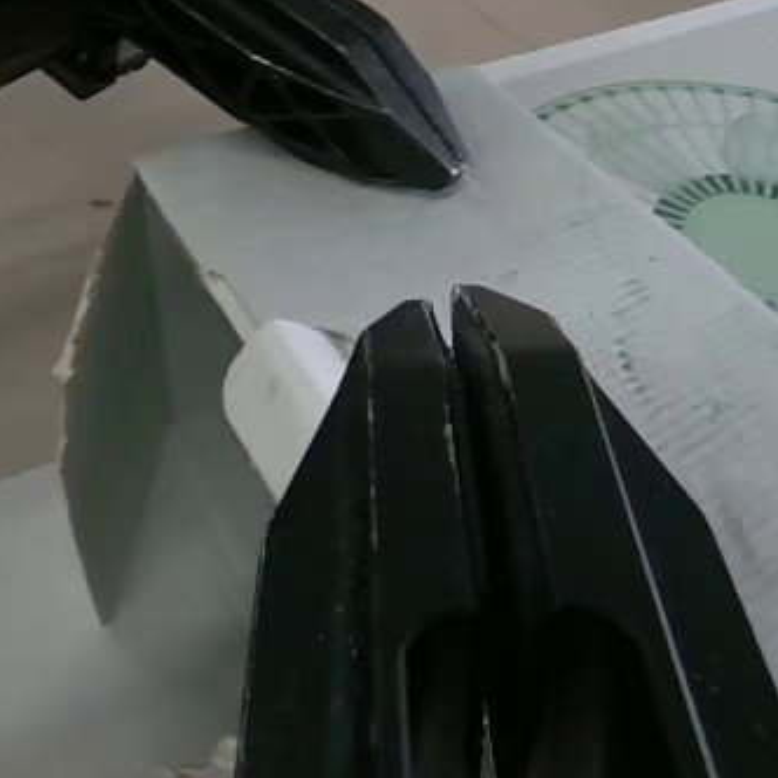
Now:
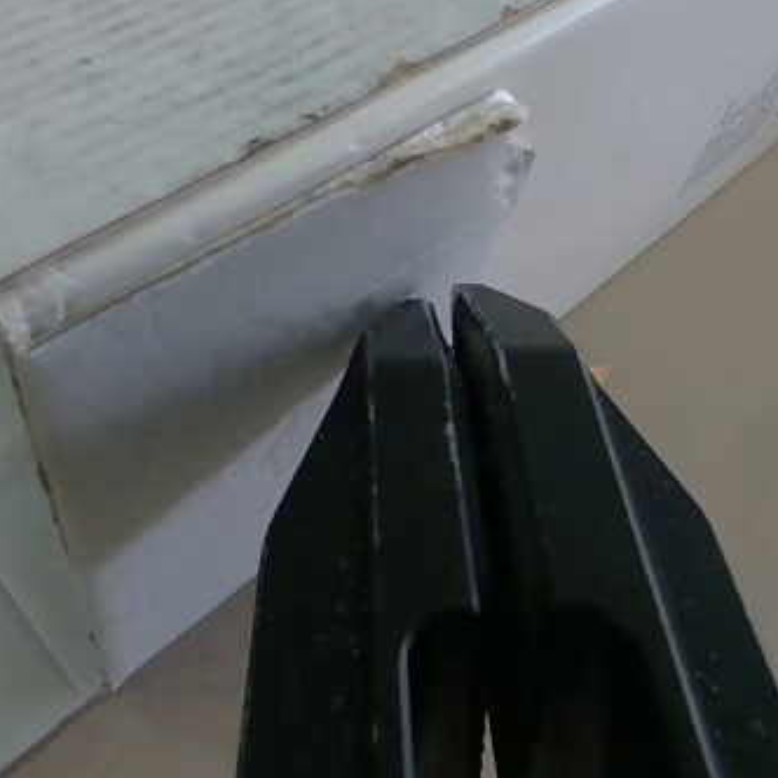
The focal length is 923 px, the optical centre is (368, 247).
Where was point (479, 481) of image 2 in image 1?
on the gripper
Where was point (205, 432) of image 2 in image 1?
out of view
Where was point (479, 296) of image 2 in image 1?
on the gripper
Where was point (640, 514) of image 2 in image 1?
on the gripper
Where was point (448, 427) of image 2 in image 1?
on the gripper
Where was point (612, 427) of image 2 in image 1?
on the gripper
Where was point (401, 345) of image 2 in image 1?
on the gripper
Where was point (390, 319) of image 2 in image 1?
on the gripper
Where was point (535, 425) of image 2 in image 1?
on the gripper
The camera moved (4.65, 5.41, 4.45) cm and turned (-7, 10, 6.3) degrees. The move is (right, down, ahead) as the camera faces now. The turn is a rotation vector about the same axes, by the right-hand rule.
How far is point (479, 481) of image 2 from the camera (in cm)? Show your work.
Same point in image 1: it moves with the camera, so can't triangulate
Estimated depth: about 7.5 cm
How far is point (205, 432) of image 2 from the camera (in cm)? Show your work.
Same point in image 1: out of view, so can't triangulate
Estimated depth: about 8.8 cm
